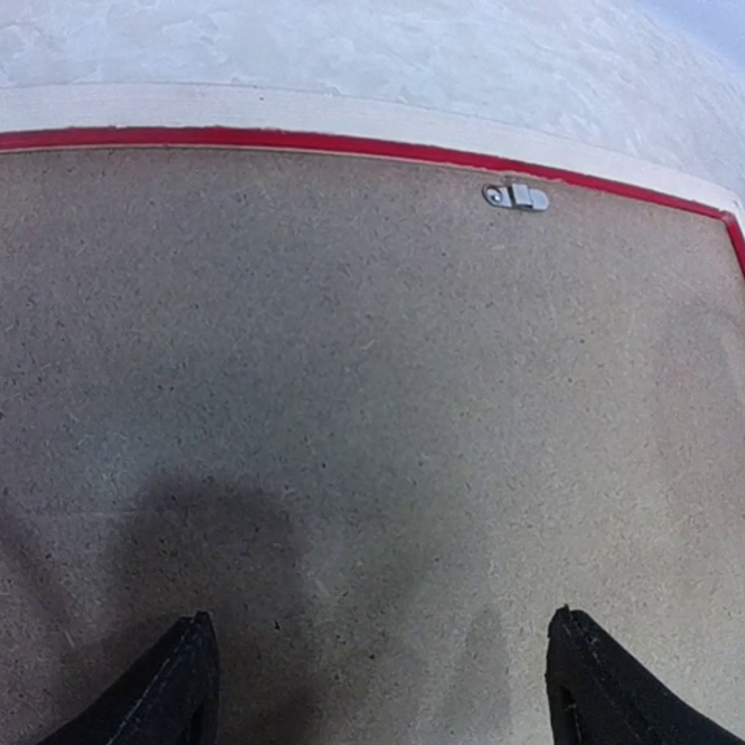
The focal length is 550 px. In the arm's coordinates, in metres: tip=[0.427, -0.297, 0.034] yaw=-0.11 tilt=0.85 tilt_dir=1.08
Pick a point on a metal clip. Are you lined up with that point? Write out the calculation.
Metal clip: pixel (519, 194)
Spot straight below the gripper: (352, 634)
Offset right in the picture ≈ 0.057 m
Offset up in the picture ≈ 0.123 m
Picture right, in the arm's axes = (cos(yaw), sin(yaw)) = (cos(-0.11), sin(-0.11)) = (0.994, -0.110)
Picture up, in the arm's axes = (-sin(yaw), cos(yaw)) = (0.110, 0.994)
Move = offset right × picture right + offset up × picture up = 0.057 × (0.994, -0.110) + 0.123 × (0.110, 0.994) = (0.070, 0.116) m
New position = tip + move = (0.427, -0.297) + (0.070, 0.116) = (0.497, -0.181) m
Length of the move = √(0.070² + 0.116²) = 0.135 m
Lined up (within 0.02 m)? 0.135 ≥ 0.02, so no
